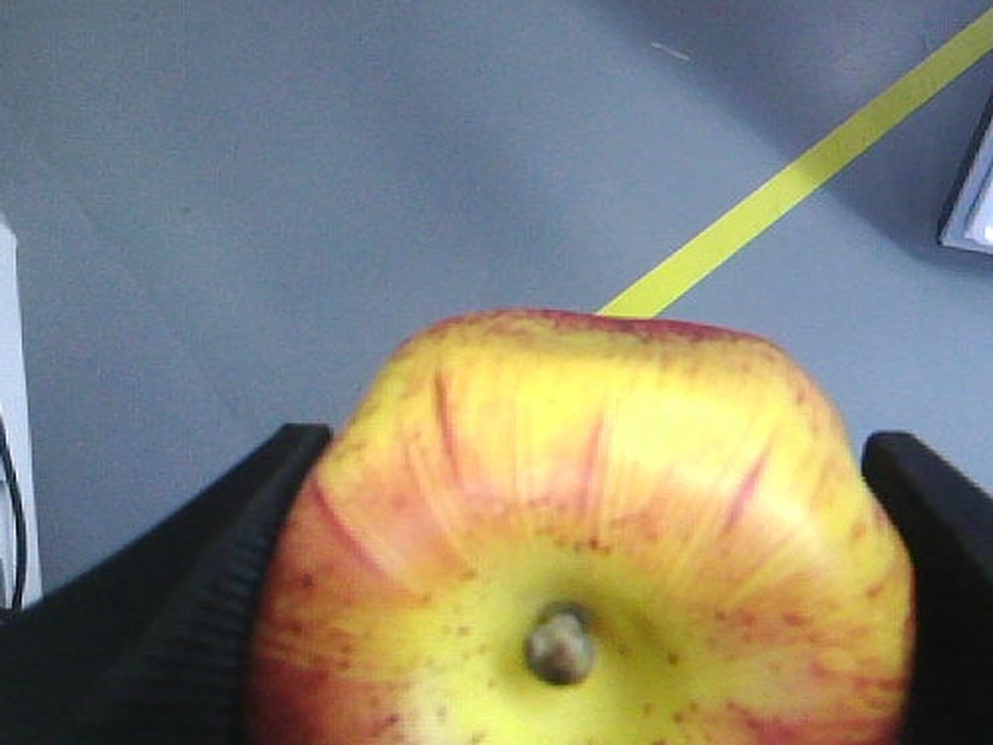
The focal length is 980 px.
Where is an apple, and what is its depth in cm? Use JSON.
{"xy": [584, 539], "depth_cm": 9.2}
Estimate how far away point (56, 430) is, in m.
1.22
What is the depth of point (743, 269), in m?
1.30
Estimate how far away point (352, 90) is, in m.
1.52
